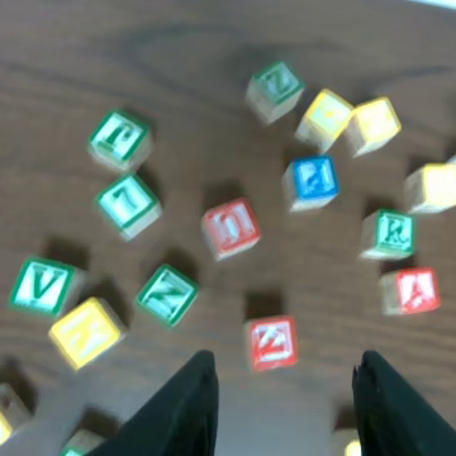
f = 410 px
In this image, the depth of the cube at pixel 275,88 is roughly 12.0 in.
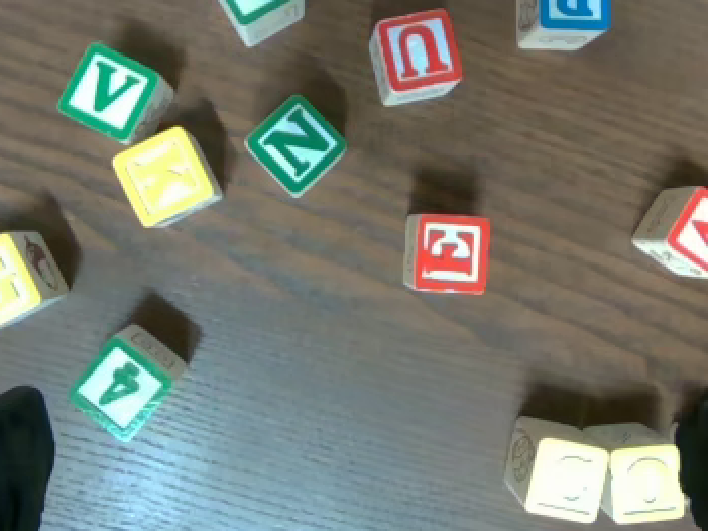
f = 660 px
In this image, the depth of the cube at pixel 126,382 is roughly 9.7 in.
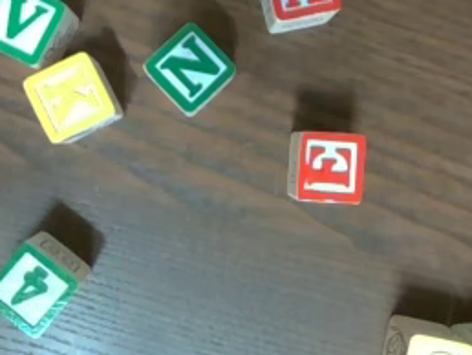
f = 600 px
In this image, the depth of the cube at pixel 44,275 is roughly 9.7 in.
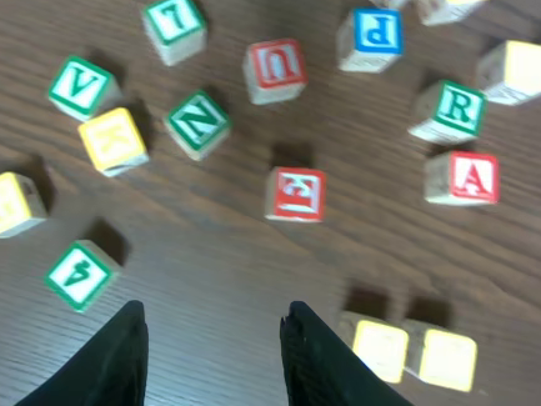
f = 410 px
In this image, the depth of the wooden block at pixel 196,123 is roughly 9.6 in.
